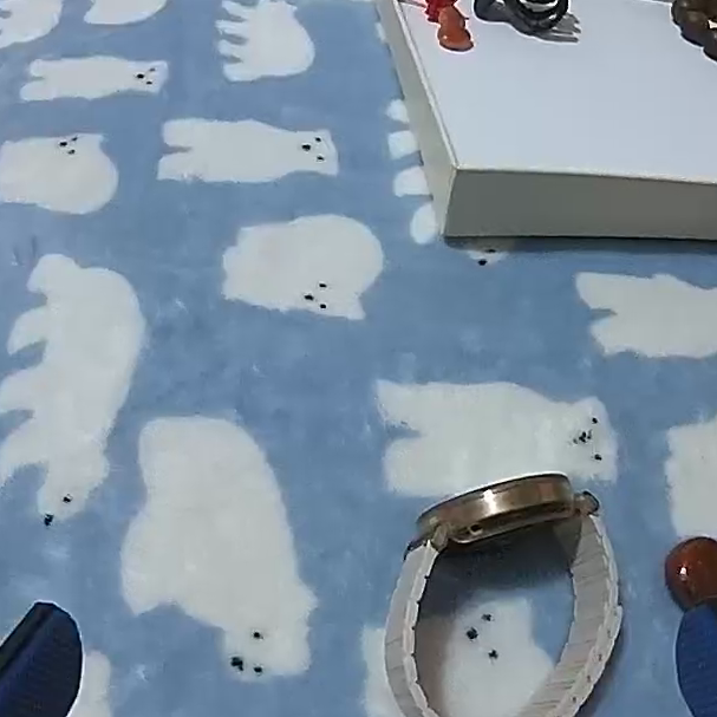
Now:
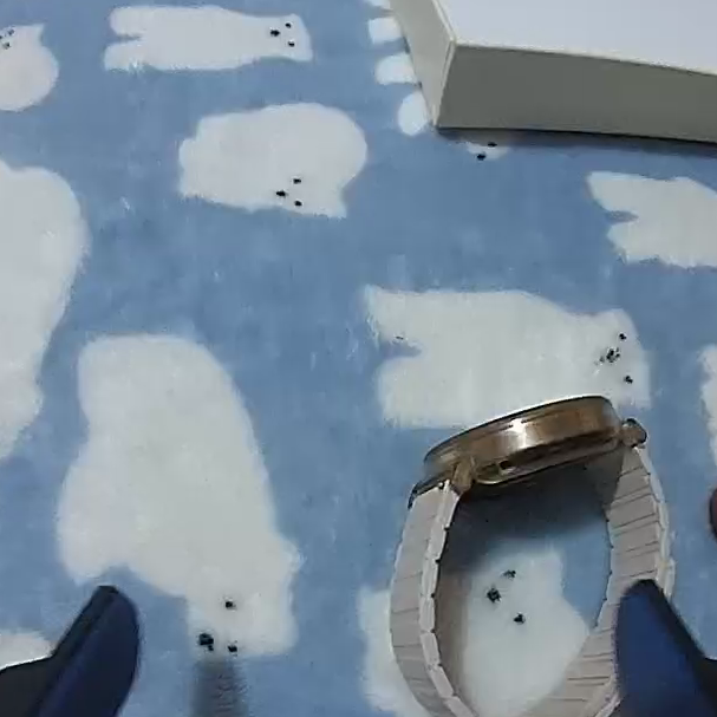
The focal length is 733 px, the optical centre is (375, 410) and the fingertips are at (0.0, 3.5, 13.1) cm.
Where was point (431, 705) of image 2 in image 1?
out of view
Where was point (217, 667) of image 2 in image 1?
[245, 685]
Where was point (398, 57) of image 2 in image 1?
[413, 170]
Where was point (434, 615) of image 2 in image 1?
[414, 644]
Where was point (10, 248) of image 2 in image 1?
[81, 338]
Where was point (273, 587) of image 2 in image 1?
[293, 622]
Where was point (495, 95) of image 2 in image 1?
[494, 210]
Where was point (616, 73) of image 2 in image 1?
[605, 186]
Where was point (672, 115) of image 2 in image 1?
[657, 218]
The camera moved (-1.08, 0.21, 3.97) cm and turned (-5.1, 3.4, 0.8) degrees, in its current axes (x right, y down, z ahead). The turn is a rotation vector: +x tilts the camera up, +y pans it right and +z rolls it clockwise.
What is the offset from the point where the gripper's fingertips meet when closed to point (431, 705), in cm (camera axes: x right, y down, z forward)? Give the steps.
Same point in image 1: out of view, so can't triangulate
Depth by eye ≈ 13.8 cm
Right of the camera ≈ 1.1 cm
Down from the camera ≈ 5.9 cm
Offset = (right, down, depth) - fingertips = (1.1, 5.9, 13.8) - (0.0, 3.5, 13.1) = (1.1, 2.4, 0.7) cm
Would closing now pinch that exact spot? no
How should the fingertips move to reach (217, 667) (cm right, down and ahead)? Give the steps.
Same point in image 1: (245, 685)
Lens distortion: large, but it has little effect on this depth
With the camera's turn undone = (245, 685) rotated by (5.1, -3.4, -0.8) degrees = (207, 618)
Disparity in y = 618 - 667 = -49 px
Pixels from centre = 618 - 410 = 208 px
Depth = (focal length * move down - pixels from centre * move ahead) / disparity = (733 * 0.21 - 208 * 3.97) / (-49) = (153.93 - 825.76) / (-49) = -671.83 / (-49) = 13.7 cm
Right of the camera ≈ -3.1 cm
Down from the camera ≈ 5.1 cm
Offset = (right, down, depth) - fingertips = (-3.1, 5.1, 13.7) - (0.0, 3.5, 13.1) = (-3.1, 1.6, 0.6) cm
Would closing now pinch that exact spot? maybe
